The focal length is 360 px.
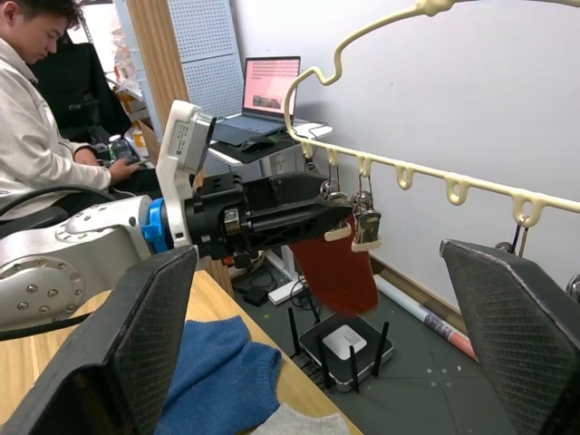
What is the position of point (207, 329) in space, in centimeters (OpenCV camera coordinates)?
(-11.3, 15.7, 48.2)

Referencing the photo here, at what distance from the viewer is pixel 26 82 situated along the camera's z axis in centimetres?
91.9

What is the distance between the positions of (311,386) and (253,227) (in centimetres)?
25.4

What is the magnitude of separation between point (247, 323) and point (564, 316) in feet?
1.521

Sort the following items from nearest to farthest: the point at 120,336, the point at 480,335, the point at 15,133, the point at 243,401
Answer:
the point at 120,336 < the point at 480,335 < the point at 243,401 < the point at 15,133

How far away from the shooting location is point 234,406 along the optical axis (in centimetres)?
38.0

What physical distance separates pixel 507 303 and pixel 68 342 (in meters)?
0.087

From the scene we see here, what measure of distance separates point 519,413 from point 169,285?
0.262ft

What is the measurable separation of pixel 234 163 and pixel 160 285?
105.8 cm

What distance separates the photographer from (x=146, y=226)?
0.230 meters

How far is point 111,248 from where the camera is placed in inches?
8.83

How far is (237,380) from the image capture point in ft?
1.344

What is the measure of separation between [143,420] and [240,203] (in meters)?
0.175

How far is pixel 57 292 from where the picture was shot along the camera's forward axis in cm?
21.3

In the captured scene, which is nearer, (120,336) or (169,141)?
(120,336)

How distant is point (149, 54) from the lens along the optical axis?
0.521 meters

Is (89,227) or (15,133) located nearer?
(89,227)

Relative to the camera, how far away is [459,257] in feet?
0.321

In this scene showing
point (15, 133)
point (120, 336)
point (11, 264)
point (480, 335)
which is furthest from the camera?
point (15, 133)

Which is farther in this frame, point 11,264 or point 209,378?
point 209,378

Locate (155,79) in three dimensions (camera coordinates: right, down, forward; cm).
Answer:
(-20.7, -20.8, 54.1)

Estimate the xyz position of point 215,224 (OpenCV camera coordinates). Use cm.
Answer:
(-4.9, 0.6, 23.2)

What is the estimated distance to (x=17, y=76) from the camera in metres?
0.902
